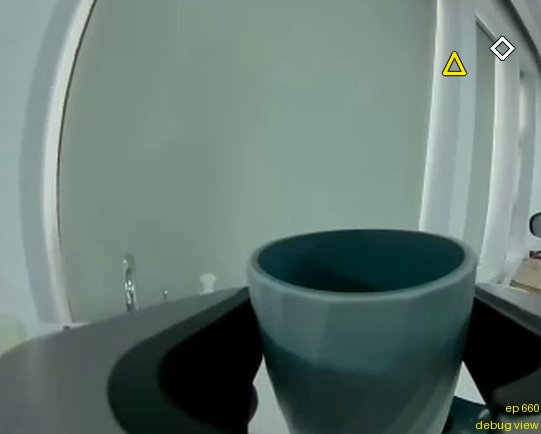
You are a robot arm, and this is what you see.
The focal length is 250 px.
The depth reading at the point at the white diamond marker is 1.129 m.
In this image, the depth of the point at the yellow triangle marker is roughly 0.872 m.
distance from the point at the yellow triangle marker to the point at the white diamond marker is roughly 1.127 m
